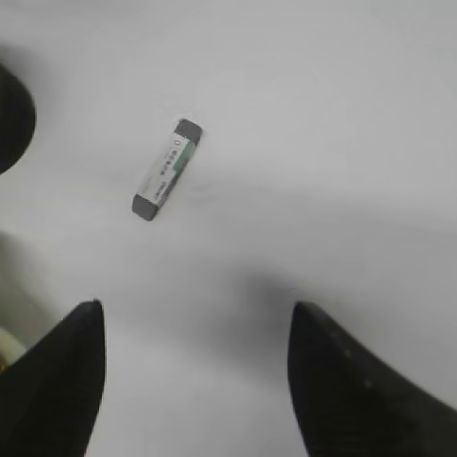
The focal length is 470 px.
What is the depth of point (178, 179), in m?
0.292
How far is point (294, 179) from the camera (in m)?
0.280
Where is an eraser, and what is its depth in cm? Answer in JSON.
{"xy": [167, 170], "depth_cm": 28.4}
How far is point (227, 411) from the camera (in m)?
0.261
